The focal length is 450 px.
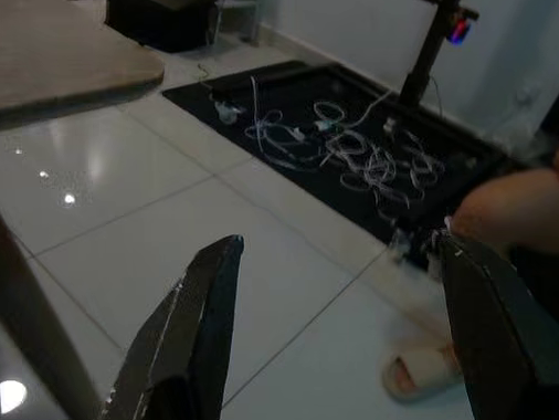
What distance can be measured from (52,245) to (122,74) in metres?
0.829

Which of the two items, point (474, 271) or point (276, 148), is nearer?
point (474, 271)

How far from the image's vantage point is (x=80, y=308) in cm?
93.2

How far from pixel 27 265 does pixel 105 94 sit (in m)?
0.189

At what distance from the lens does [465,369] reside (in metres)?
0.092

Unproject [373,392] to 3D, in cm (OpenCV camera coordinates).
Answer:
(19.0, 36.5, 90.9)

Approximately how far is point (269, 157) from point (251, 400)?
77.3cm

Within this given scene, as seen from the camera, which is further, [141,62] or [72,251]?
[72,251]

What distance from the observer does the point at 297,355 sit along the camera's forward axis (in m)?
0.939

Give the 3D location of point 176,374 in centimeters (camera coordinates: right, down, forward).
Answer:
(-1.5, 2.5, 7.0)

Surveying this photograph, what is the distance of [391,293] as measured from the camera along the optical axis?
3.635 ft

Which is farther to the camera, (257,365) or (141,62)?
(257,365)

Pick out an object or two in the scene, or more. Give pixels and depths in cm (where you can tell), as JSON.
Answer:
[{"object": "black stand", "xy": [449, 8]}, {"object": "pale slipper", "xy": [420, 371], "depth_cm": 91.0}]

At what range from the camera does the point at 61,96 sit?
280 mm

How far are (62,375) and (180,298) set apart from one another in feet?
1.549

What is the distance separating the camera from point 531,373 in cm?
6.6

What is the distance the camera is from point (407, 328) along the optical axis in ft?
3.401

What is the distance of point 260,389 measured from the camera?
874 mm
